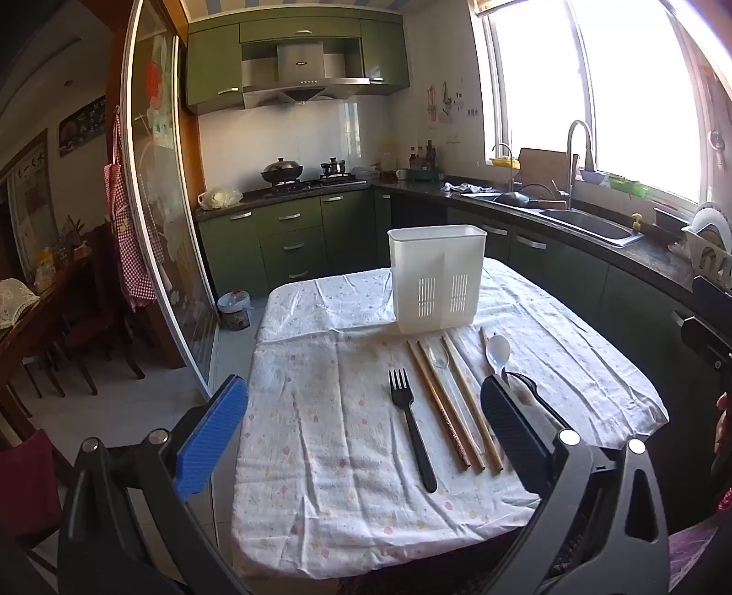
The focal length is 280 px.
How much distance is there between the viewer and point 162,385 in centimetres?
130.6

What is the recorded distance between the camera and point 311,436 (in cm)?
29.0

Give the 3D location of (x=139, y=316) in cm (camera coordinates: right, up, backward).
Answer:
(-165.0, -12.3, -158.8)

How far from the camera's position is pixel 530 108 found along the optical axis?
1.167 metres

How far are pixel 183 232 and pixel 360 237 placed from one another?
1.275 metres

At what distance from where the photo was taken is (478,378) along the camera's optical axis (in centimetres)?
34.8

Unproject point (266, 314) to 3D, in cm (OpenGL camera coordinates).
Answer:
(-19.5, -2.9, -54.0)

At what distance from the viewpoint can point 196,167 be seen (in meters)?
1.739

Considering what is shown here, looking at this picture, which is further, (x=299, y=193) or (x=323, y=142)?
(x=323, y=142)

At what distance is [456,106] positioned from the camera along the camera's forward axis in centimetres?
157.2

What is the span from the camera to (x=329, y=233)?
2.012m

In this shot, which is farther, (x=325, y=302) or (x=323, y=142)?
(x=323, y=142)

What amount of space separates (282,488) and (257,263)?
1867 mm

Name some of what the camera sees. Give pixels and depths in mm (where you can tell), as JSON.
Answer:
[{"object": "clear spoon", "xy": [440, 357]}, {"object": "white slotted utensil holder", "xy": [437, 277], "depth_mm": 404}, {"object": "glass sliding door", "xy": [160, 206]}, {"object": "stove", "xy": [311, 183], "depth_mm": 2047}, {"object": "white spoon", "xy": [497, 351], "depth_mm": 364}, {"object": "floral cloth", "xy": [320, 412], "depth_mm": 322}]

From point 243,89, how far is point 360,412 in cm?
207.4

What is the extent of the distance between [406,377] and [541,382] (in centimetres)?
19.2

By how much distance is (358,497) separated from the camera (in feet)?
0.726

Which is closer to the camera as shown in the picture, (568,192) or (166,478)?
(166,478)
